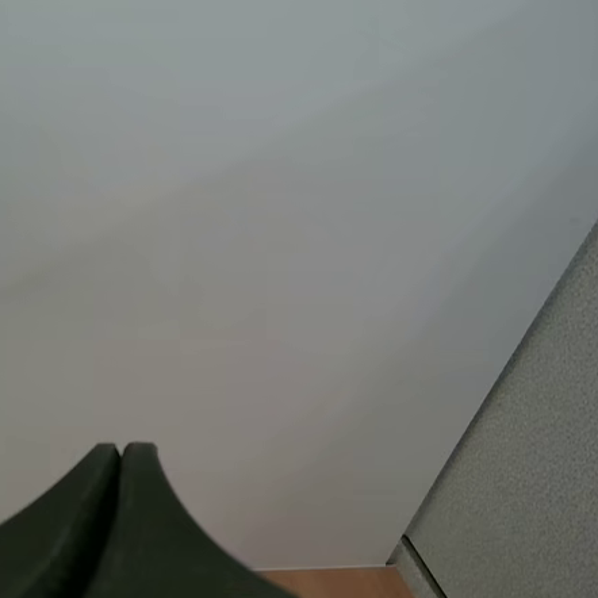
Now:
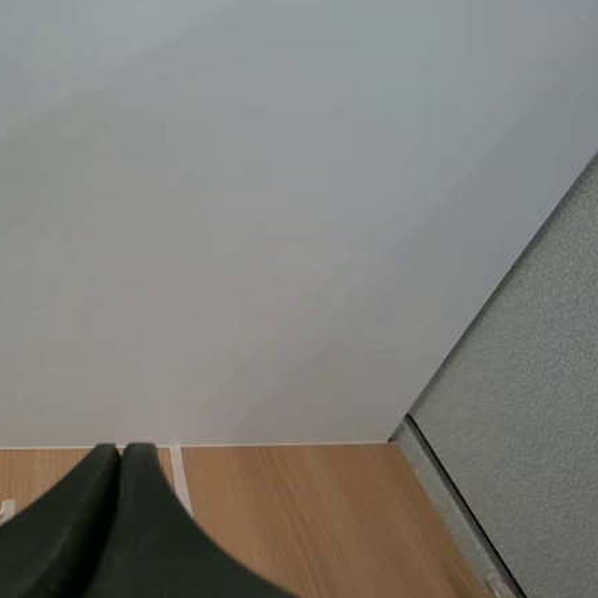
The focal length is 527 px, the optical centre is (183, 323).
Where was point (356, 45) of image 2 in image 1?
[330, 203]
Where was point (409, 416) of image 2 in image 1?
[405, 537]
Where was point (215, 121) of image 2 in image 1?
[206, 265]
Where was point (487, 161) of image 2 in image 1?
[456, 297]
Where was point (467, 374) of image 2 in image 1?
[459, 495]
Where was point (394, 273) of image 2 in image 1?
[379, 398]
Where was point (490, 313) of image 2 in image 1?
[475, 434]
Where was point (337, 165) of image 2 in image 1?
[319, 302]
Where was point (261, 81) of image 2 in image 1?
[247, 232]
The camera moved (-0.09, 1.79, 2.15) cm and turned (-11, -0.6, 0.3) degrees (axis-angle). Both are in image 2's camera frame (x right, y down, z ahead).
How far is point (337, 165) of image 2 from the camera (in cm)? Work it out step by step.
In image 1: (319, 302)
Lens distortion: small
Without the rotation = (319, 302) rotated by (11, 0.6, -0.3) degrees = (328, 198)
Disparity in y = 198 - 165 = 33 px
Pixels from centre = 198 - 323 = -125 px
Depth = (focal length * move down - pixels from centre * move ahead) / disparity = (527 * 1.79 - (-125) * 2.15) / 33 = (943.33 - (-268.75)) / 33 = 1212.08 / 33 = 36.7 cm
